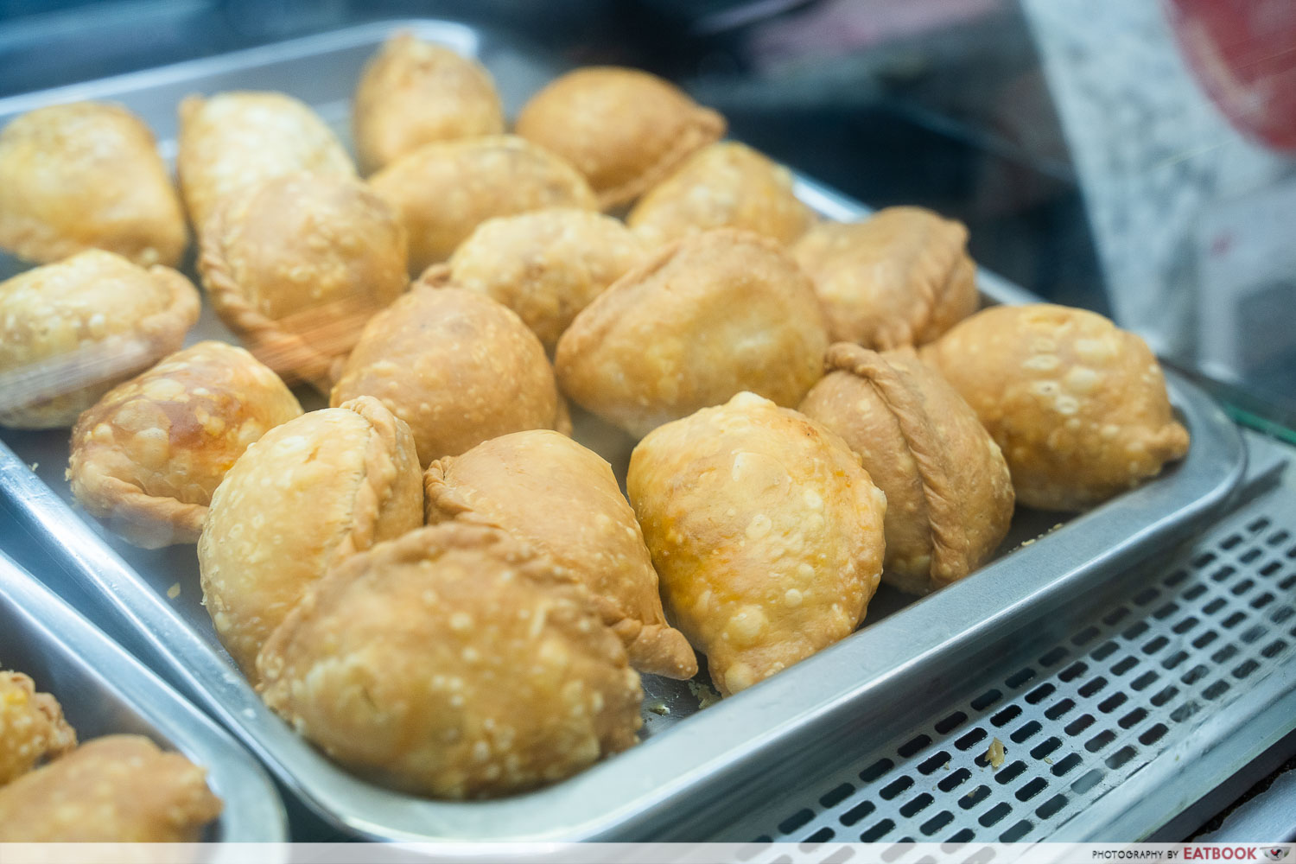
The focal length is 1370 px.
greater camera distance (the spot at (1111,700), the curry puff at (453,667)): the spot at (1111,700)
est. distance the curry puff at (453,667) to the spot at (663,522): 11 cm
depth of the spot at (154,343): 48 cm
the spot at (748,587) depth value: 42 cm
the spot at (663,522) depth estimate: 44 cm
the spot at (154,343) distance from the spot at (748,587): 23 cm
